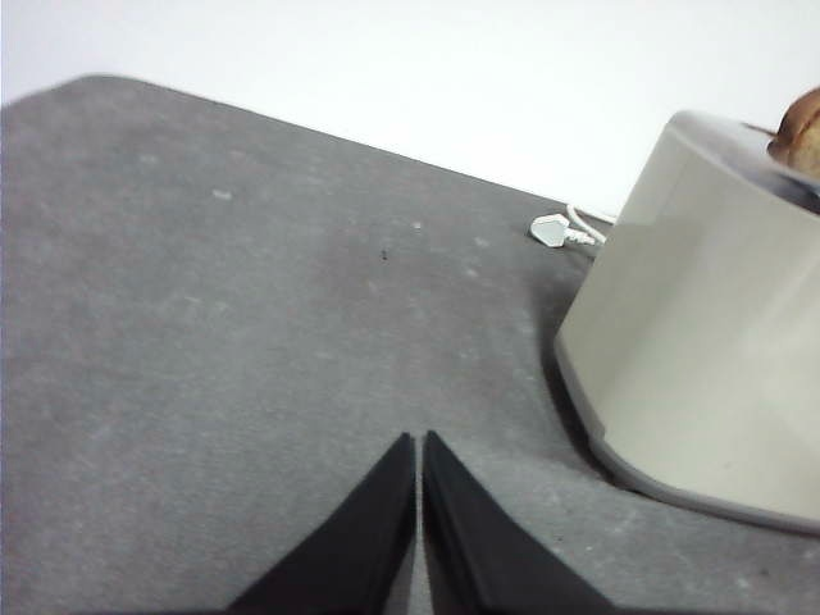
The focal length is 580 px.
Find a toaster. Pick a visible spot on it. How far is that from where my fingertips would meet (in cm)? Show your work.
Where the fingertips would meet: at (424, 447), depth ≈ 12.3 cm
Toaster: at (697, 322), depth ≈ 27.4 cm
Forward = object depth - fingertip depth = 27.4 - 12.3 = 15.1 cm
Right of the fingertips ≈ 12.9 cm
Down from the fingertips ≈ -2.3 cm
Distance = √(forward² + right² + down²) = √(15.1² + 12.9² + (-2.3)²) = 20.0 cm
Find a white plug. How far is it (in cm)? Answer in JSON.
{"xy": [550, 229], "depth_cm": 61.5}
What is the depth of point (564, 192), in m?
0.77
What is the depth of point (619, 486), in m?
0.33
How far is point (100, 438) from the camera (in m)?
0.26
